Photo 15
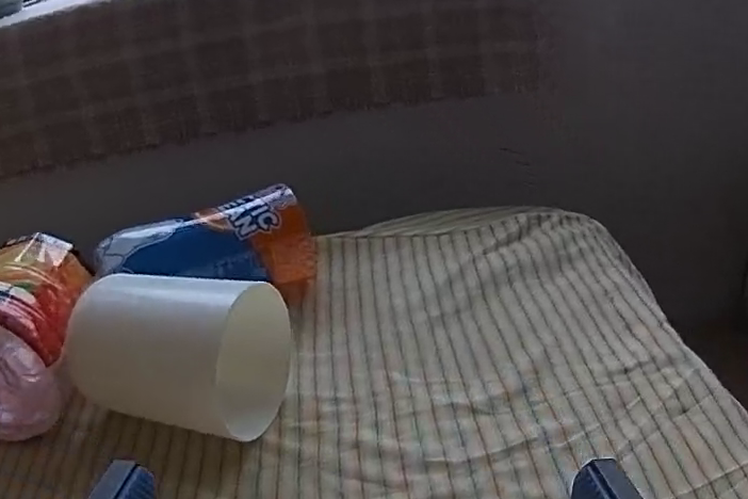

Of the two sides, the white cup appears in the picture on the left.
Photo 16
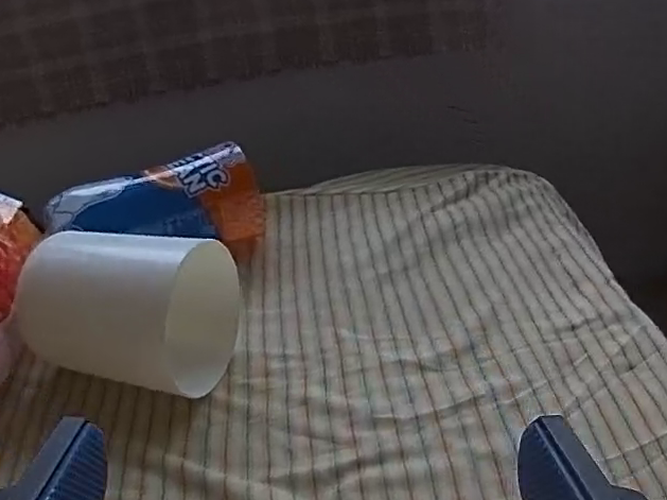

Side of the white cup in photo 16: left.
